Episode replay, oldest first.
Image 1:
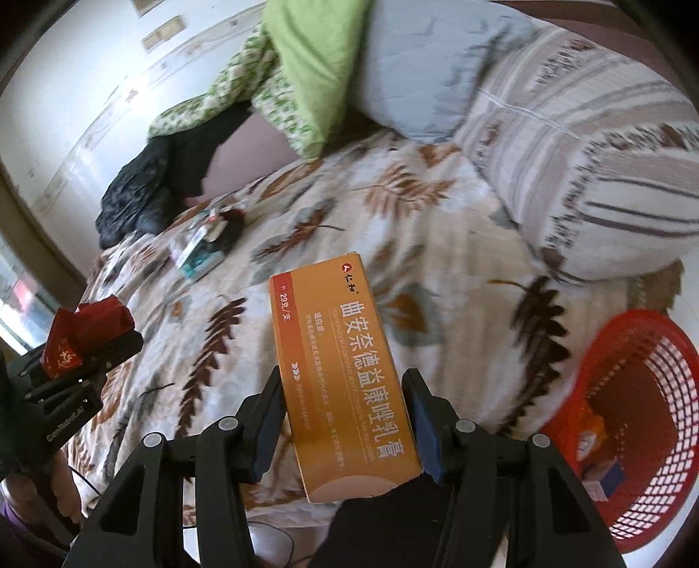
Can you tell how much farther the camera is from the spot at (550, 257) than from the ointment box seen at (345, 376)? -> Estimated 0.078 m.
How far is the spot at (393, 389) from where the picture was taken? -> Around 0.096 m.
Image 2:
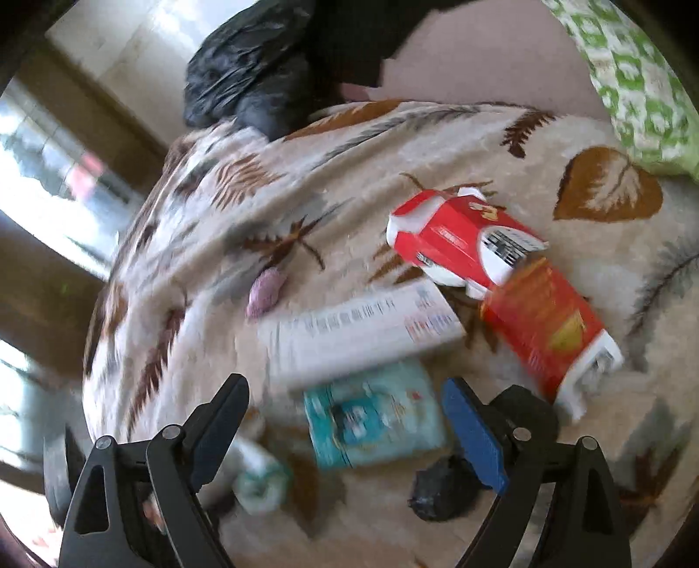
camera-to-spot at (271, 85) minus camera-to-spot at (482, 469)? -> By about 0.219 m.
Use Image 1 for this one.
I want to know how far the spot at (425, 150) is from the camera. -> It's about 0.427 m away.
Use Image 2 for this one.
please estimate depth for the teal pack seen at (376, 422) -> About 0.136 m from the camera.
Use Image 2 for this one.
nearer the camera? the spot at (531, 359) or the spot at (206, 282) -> The spot at (531, 359), I think.
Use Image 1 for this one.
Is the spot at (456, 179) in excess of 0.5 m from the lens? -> No
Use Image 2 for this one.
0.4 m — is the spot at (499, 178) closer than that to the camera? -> Yes
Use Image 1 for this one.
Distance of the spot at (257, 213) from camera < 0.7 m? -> Yes
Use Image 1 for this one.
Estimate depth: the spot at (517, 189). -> Around 0.208 m.
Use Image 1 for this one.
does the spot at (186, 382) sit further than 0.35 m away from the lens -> No
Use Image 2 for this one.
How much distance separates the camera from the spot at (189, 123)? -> Around 0.490 m.
